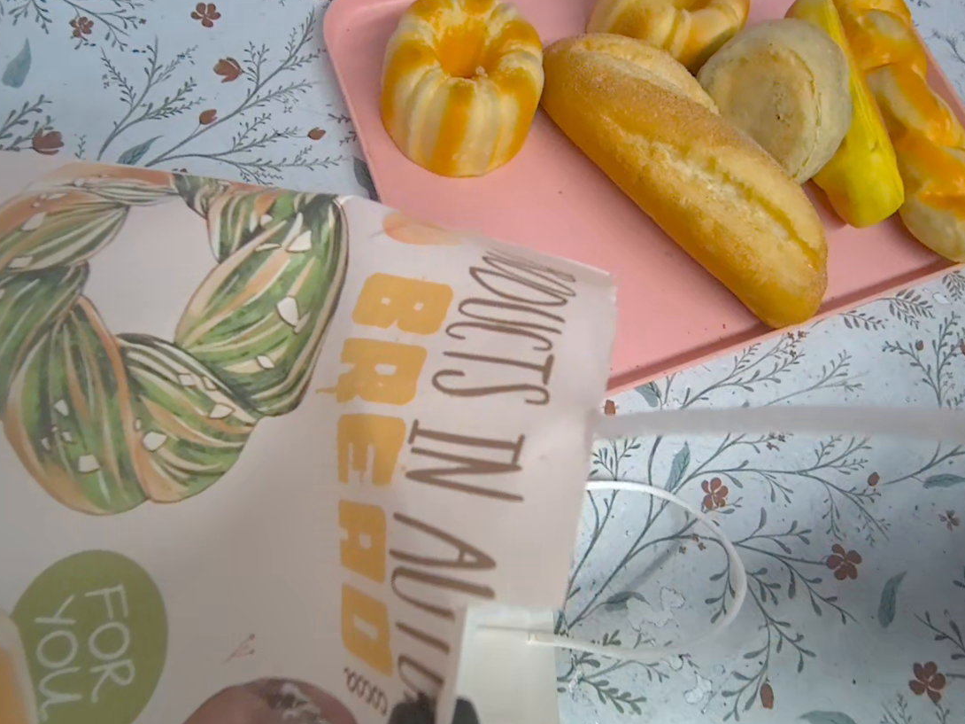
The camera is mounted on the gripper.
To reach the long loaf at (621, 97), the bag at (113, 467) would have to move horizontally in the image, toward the right.
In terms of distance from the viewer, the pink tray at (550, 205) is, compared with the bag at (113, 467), farther.
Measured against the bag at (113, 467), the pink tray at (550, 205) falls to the right in the image.
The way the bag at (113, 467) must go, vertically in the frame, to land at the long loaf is up.
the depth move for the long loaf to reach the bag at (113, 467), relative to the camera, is closer
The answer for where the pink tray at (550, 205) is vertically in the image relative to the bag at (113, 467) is up.
